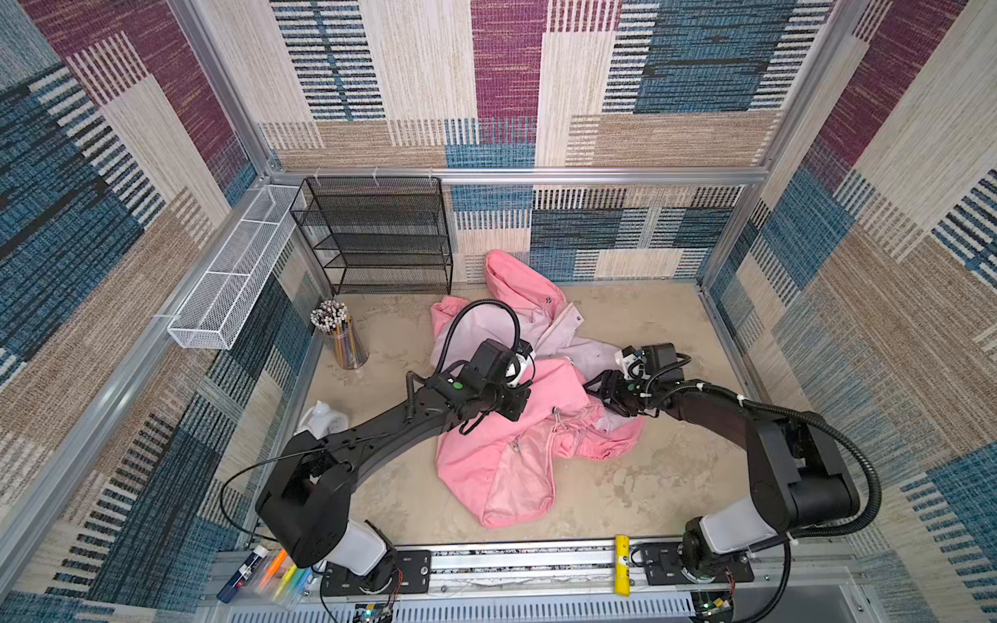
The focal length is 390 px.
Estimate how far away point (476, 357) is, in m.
0.656
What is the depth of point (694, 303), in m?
1.178
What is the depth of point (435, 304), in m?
1.158
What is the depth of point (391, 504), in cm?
83.0
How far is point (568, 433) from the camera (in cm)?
83.9
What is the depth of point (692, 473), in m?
0.863
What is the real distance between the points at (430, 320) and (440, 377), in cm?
51.4
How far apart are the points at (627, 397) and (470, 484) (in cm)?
37.7
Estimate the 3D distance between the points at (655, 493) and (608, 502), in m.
0.102
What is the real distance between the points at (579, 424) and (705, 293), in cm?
68.5
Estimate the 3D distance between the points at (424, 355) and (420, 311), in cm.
16.6
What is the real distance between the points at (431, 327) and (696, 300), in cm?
78.9
